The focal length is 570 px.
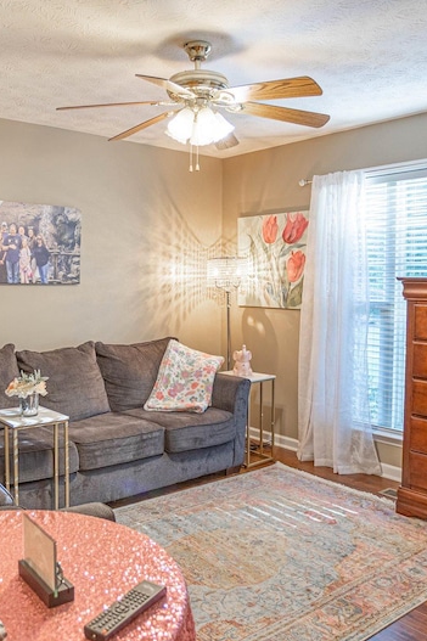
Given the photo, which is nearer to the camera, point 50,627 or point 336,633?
point 50,627

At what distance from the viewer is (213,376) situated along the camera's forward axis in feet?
13.9

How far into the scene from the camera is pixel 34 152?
406cm

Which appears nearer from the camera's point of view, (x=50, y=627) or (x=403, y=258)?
(x=50, y=627)

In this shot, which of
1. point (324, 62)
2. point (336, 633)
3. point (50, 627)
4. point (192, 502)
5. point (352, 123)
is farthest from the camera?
point (352, 123)

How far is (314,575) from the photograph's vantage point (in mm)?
2761

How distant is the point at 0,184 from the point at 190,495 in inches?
98.4

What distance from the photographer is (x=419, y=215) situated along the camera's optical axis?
4.11 meters

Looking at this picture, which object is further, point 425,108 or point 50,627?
point 425,108

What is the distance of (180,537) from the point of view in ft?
10.1

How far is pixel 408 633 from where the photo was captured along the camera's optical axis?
2384 millimetres

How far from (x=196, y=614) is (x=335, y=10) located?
2566 millimetres

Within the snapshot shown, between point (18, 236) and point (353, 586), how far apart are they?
9.89 ft

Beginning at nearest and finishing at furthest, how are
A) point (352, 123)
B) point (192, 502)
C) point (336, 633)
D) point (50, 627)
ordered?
point (50, 627) < point (336, 633) < point (192, 502) < point (352, 123)

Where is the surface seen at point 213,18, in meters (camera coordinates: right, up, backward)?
(-0.01, 1.30, -2.44)

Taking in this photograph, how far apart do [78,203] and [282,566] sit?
293 cm

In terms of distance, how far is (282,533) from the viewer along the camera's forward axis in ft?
10.5

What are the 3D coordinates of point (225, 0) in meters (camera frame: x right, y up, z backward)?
(0.04, 1.28, -2.27)

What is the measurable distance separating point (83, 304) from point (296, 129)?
6.87ft

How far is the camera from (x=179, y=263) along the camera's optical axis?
5.08 m

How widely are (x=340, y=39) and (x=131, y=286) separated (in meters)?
2.60

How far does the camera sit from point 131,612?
1024mm

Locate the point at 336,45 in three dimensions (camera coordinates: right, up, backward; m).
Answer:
(0.58, 1.32, -2.79)
